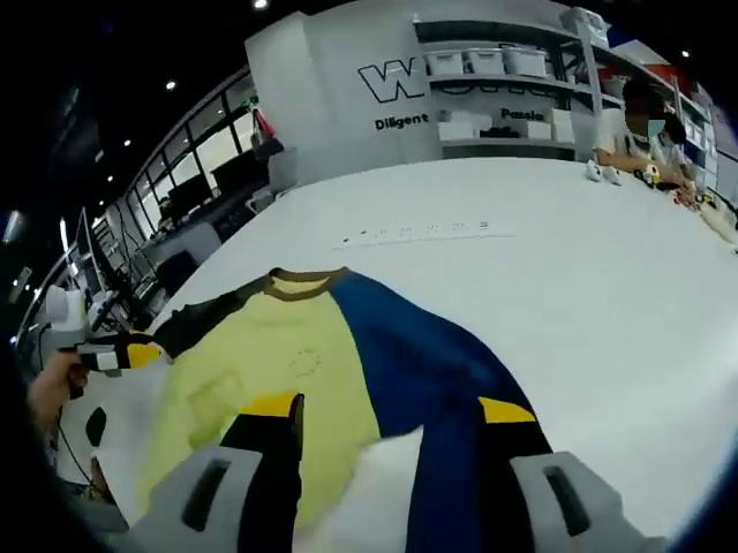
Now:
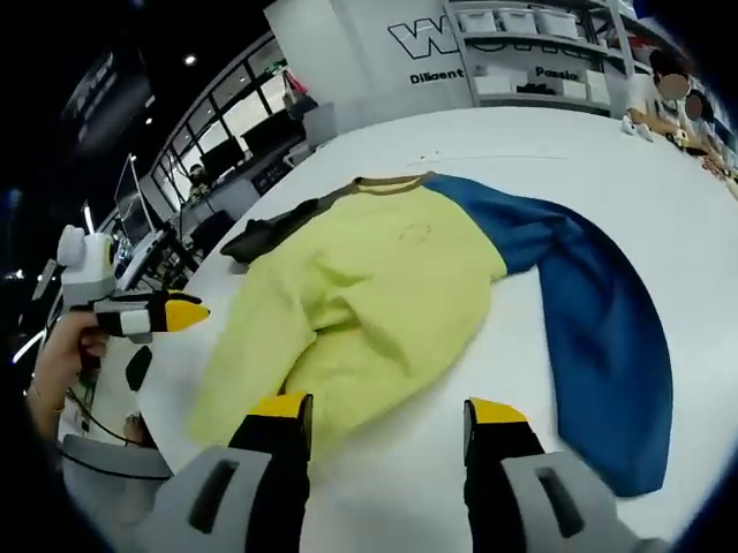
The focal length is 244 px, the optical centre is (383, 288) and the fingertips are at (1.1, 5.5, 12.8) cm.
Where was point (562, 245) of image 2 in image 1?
[457, 403]
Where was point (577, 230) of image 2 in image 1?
[481, 382]
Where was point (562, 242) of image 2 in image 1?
[458, 398]
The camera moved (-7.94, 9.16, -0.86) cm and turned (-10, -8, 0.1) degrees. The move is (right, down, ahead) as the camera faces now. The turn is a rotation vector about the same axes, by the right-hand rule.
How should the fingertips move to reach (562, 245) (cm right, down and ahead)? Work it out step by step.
Match in image 1: (457, 403)
Lens distortion: too large to triangulate
Depth ≈ 16.5 cm
Right of the camera ≈ 15.3 cm
Down from the camera ≈ -3.7 cm
From the fingertips = (right, down, depth) - fingertips = (15.3, -3.7, 16.5) - (1.1, 5.5, 12.8) = (14.2, -9.2, 3.7) cm
Between the fingers? no
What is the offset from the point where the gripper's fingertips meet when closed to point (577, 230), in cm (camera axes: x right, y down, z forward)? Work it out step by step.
Match in image 1: (481, 382)
Lens distortion: too large to triangulate
Depth ≈ 16.2 cm
Right of the camera ≈ 17.3 cm
Down from the camera ≈ -5.2 cm
From the fingertips = (right, down, depth) - fingertips = (17.3, -5.2, 16.2) - (1.1, 5.5, 12.8) = (16.2, -10.7, 3.4) cm
Between the fingers? no
